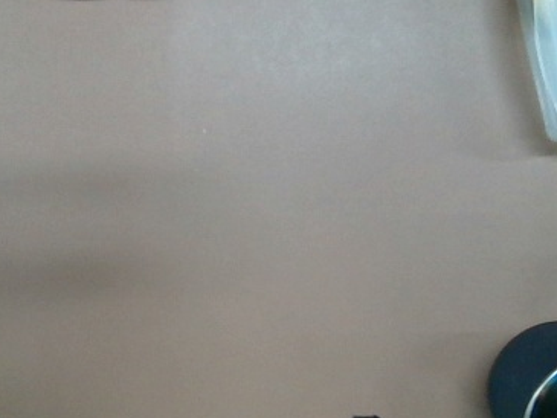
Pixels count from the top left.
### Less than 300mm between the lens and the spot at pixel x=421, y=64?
No

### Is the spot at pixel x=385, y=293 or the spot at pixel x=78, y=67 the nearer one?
The spot at pixel x=78, y=67

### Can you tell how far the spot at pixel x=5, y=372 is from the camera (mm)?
Around 628mm

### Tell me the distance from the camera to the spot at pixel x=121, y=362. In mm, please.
Around 643mm

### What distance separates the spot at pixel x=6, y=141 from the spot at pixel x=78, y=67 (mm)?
Around 106mm

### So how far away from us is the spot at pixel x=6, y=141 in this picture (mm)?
Around 579mm

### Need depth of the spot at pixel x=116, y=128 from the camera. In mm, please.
Around 591mm

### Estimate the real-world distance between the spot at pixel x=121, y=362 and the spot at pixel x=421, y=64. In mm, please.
Around 452mm

